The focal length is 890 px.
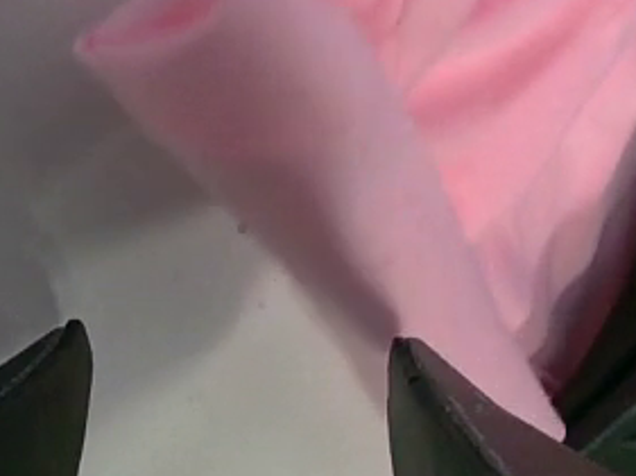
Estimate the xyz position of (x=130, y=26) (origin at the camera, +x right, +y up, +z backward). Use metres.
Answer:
(-0.028, 0.031, -0.130)

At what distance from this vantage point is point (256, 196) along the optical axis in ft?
0.46

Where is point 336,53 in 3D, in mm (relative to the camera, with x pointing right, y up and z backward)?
(2, 26, -125)

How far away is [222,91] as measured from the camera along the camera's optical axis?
12.6cm

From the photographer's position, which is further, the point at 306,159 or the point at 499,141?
the point at 499,141

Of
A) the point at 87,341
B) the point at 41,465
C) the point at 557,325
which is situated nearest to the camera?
the point at 41,465

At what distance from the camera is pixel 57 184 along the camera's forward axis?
0.14 metres

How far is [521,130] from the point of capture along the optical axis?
0.693 ft

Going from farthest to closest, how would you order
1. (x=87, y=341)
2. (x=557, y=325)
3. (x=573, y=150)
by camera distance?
(x=557, y=325)
(x=573, y=150)
(x=87, y=341)

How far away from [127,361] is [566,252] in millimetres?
139

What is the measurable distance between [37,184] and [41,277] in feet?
0.06

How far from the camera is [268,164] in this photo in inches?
5.28

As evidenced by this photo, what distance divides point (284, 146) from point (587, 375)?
0.16 m

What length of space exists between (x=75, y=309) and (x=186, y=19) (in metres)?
0.06

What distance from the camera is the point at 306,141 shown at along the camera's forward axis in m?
0.13

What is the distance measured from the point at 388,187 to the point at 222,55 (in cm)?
3.5

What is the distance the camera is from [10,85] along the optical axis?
0.13 metres

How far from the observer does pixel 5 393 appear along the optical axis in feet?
0.36

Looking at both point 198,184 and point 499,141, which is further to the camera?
point 499,141

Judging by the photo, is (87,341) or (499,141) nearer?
(87,341)

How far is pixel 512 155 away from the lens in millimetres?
214

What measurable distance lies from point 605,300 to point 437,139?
0.371 feet

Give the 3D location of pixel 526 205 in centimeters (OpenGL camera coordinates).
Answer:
(5.3, 0.8, -23.0)
